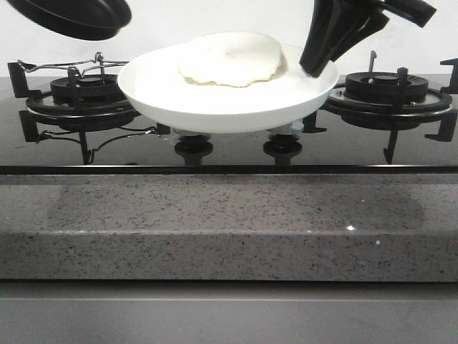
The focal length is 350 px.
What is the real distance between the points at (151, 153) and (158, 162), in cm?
2.9
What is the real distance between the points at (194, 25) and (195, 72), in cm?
49.2
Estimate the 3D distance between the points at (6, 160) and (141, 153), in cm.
33.9
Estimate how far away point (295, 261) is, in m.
0.24
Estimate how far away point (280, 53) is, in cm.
36.0
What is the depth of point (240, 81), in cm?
30.8
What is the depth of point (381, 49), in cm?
75.7
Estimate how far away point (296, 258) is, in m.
0.24
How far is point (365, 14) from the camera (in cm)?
28.9
